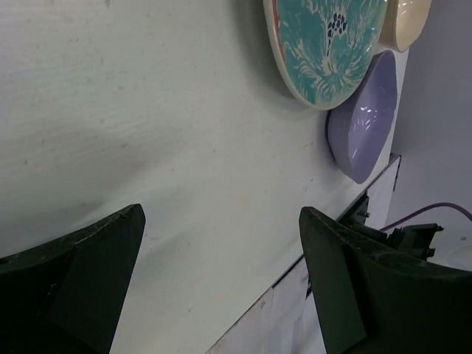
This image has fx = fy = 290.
If the gripper were to line up with the teal plate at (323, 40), would it shift left or right? Use a full sentence. From the hand's current position, the teal plate is to the right.
Looking down the gripper's axis, how far ahead of the tips is the teal plate? I need it in centimeters. Use a full sentence. Only counting the approach direction, the teal plate is forward of the fingertip plane by 18.4 cm.
